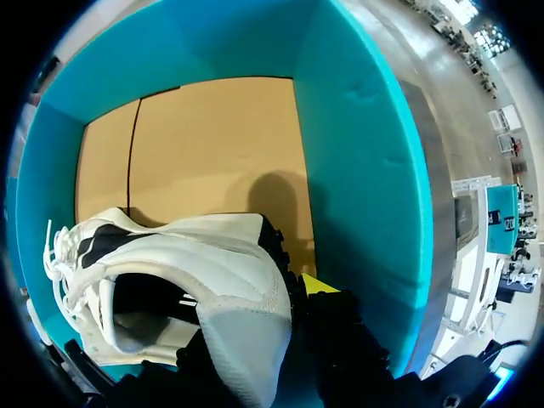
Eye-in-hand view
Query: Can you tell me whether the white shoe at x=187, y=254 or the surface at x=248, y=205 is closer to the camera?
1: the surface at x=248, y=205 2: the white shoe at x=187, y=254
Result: 2
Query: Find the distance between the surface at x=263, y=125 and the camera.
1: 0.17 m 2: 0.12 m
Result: 1
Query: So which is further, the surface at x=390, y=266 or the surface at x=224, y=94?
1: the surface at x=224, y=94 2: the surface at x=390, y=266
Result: 1
